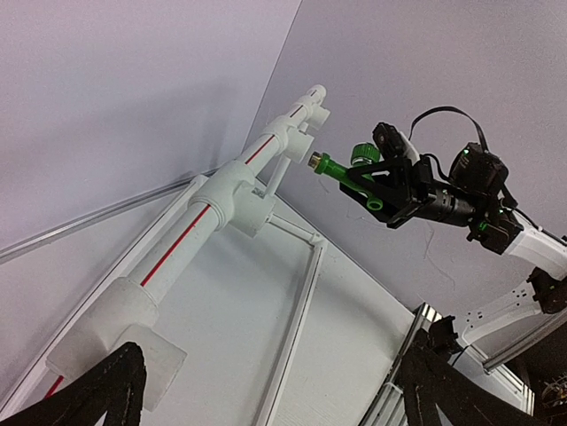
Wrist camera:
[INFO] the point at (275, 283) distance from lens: 68.6 cm
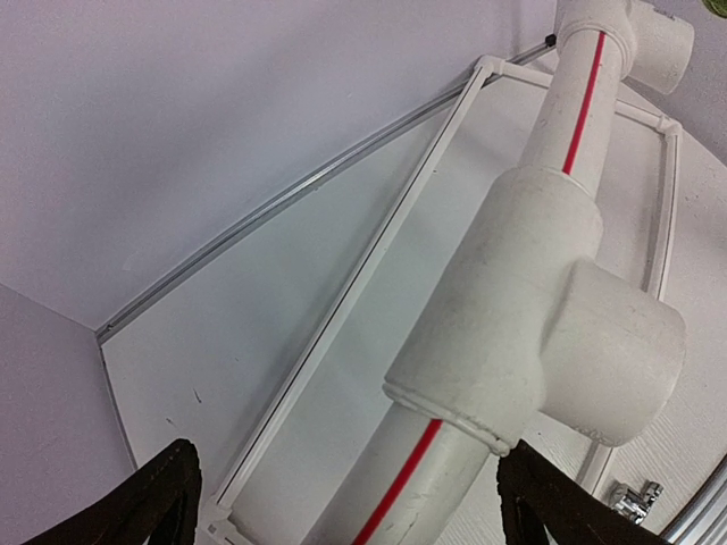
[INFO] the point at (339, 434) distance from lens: 43.8 cm
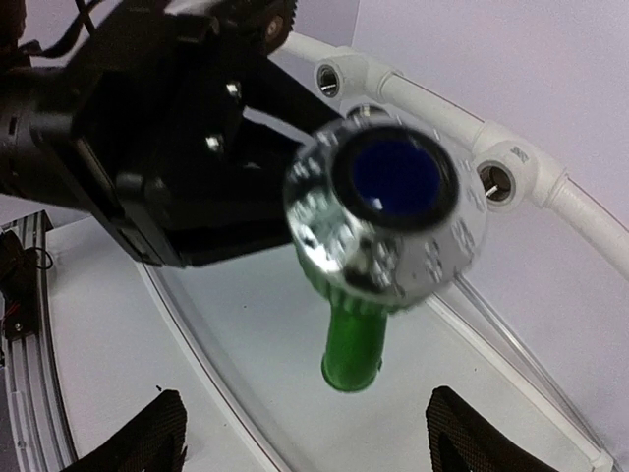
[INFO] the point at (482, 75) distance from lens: 47.7 cm
